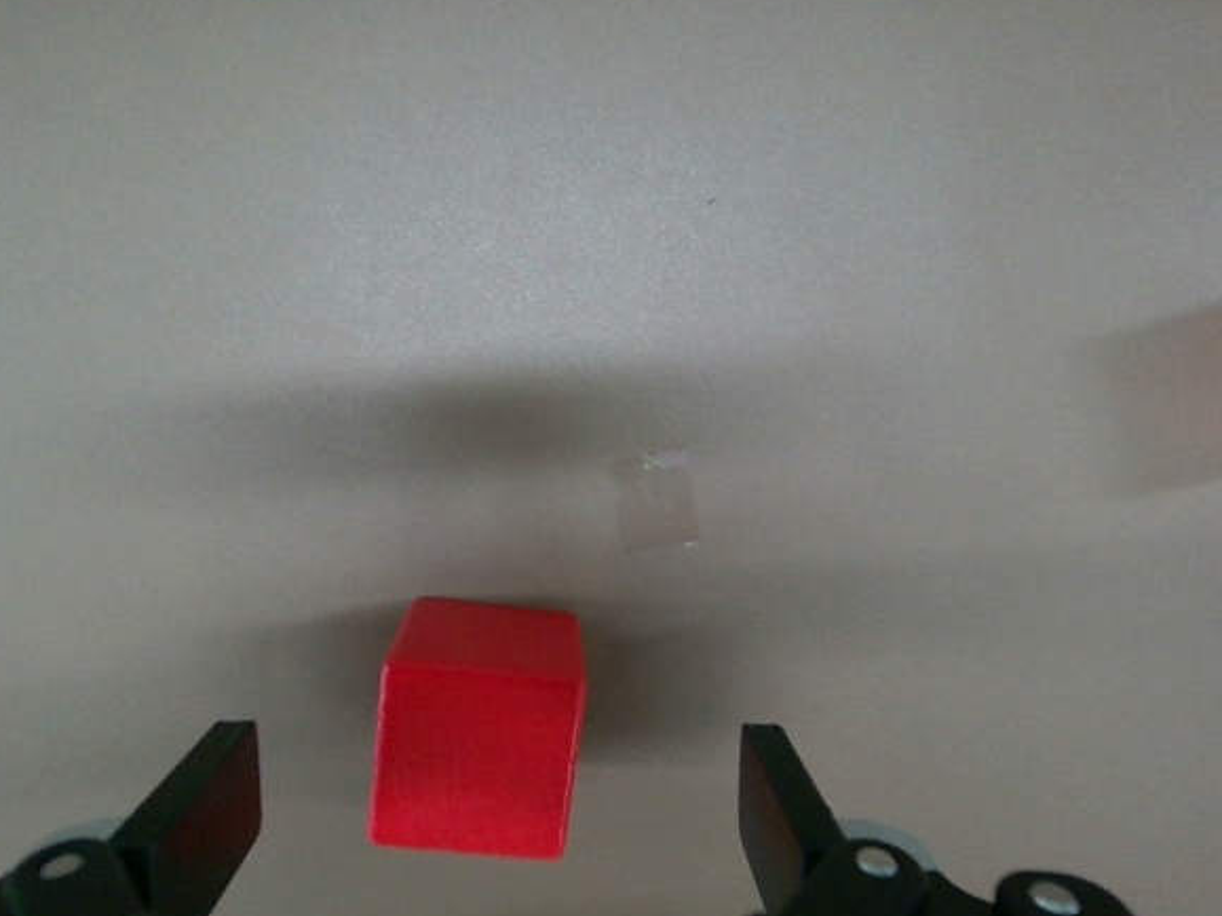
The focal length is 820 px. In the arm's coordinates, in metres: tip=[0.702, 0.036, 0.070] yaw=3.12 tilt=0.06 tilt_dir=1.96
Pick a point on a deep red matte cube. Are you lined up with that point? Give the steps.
Deep red matte cube: at (480, 724)
Going straight down, the gripper lands at: (507, 666)
Gap right in the image: about -0.007 m
Gap up in the image: about -0.012 m
Image right, in the arm's axes = (cos(yaw), sin(yaw)) = (cos(3.12), sin(3.12)) = (-1.000, 0.022)
Image up, in the arm's axes = (-sin(yaw), cos(yaw)) = (-0.022, -1.000)
Move = gap right * image right + gap up * image up = -0.007 * (-1.000, 0.022) + (-0.012) * (-0.022, -1.000) = (0.007, 0.012) m
Goal = tip + move = (0.702, 0.036) + (0.007, 0.012) = (0.709, 0.048) m
Length of the move = sqrt(0.007^2 + 0.012^2) = 0.014 m
Lined up (within 0.02 m)? 0.014 < 0.02, so yes
